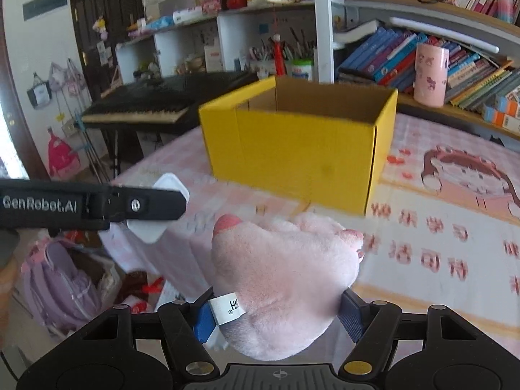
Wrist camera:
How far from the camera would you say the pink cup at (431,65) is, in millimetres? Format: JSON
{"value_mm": 489}
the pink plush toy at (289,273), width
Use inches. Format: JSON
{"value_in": 2.5}
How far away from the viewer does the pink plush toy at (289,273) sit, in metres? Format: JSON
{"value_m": 0.114}
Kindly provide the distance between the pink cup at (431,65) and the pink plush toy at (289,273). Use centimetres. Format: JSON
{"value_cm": 66.6}
